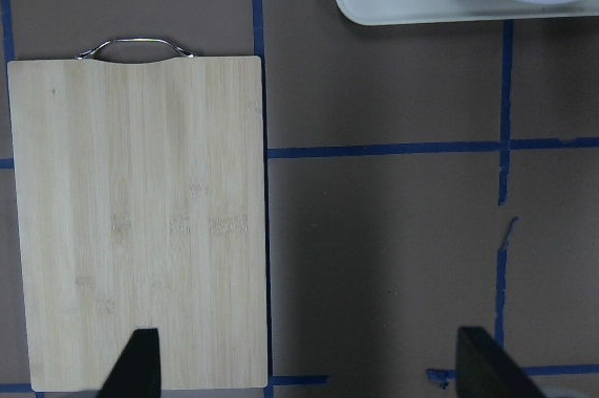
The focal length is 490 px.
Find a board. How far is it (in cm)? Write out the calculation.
Pixel: (137, 217)
Endpoints: (19, 227), (264, 221)
Span in the image = sqrt((264 - 19)^2 + (227 - 221)^2) = 245 px
True span ≈ 23.8 cm
Depth = focal length * true span / span in the image = 490 * 23.8 / 245 = 47.6 cm
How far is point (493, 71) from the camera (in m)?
0.470
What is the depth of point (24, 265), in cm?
47.8
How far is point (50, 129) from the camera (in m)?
0.460
